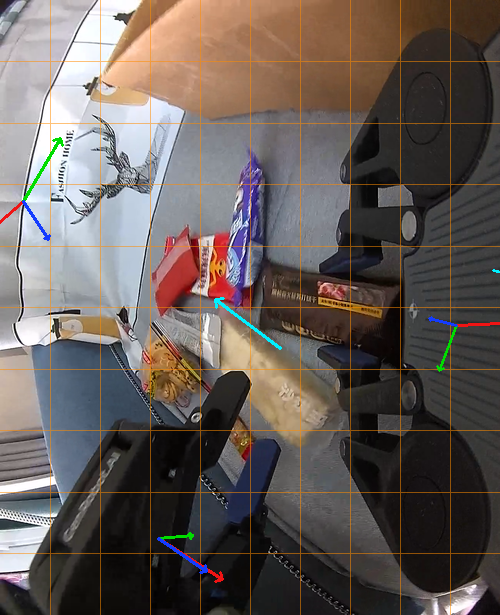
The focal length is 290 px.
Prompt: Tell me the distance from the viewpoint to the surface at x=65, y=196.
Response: Approximately 37.5 cm

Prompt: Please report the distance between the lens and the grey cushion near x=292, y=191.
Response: Approximately 19.5 cm

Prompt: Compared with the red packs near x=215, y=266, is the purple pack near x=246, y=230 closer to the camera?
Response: Yes

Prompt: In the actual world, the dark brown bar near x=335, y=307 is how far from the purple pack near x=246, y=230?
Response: Approximately 9.8 cm

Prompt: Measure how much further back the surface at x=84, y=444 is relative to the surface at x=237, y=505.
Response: Approximately 9.7 cm

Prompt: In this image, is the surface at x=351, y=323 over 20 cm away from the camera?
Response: No

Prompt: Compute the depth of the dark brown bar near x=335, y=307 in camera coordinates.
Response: Approximately 13.1 cm

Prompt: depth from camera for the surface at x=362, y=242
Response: Approximately 8.9 cm

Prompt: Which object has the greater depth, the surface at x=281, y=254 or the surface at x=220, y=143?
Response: The surface at x=220, y=143

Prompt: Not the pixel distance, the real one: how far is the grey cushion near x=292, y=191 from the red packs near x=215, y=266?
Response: Approximately 9.5 cm

